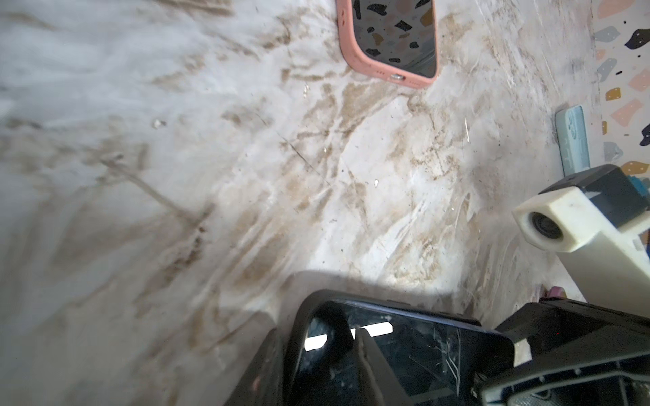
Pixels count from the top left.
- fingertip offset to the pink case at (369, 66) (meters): right: 0.028, up: 0.099, forward: 0.082
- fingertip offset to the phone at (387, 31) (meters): right: 0.039, up: 0.116, forward: 0.095
